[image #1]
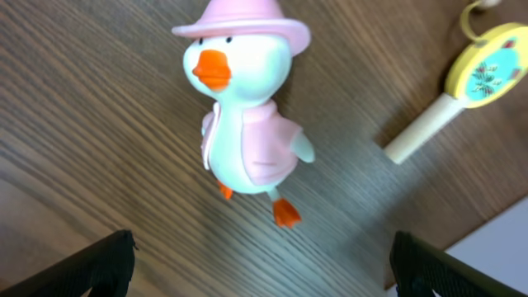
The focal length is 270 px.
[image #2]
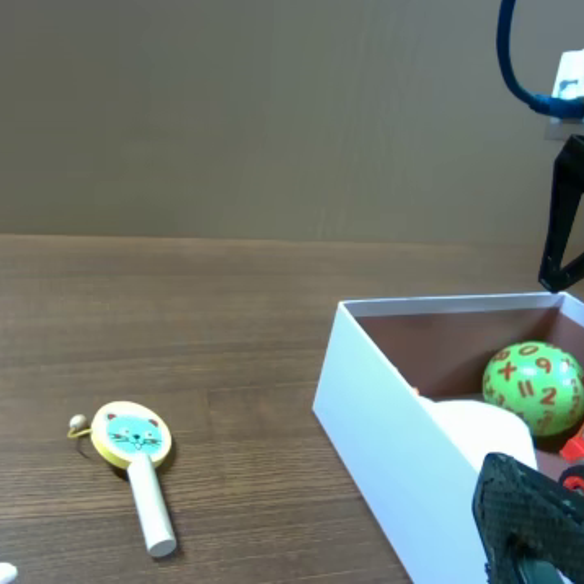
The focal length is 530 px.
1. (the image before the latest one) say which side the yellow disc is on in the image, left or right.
right
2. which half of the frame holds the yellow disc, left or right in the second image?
left
